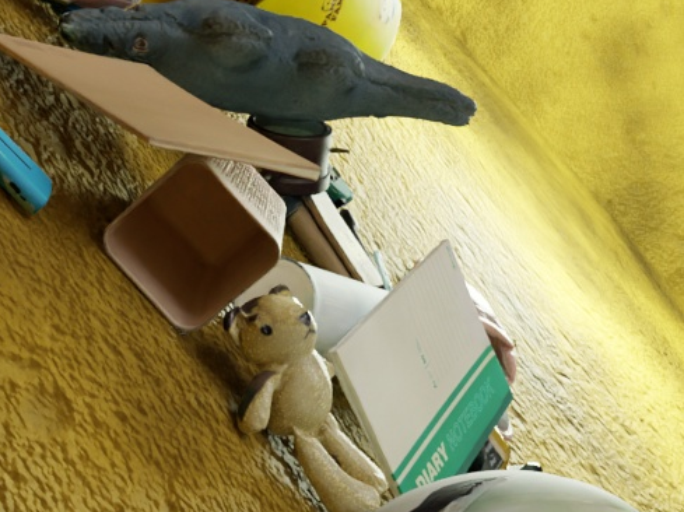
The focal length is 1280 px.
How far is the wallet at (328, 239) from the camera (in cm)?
114.8
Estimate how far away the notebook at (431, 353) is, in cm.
97.3
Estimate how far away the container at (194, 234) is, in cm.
86.4
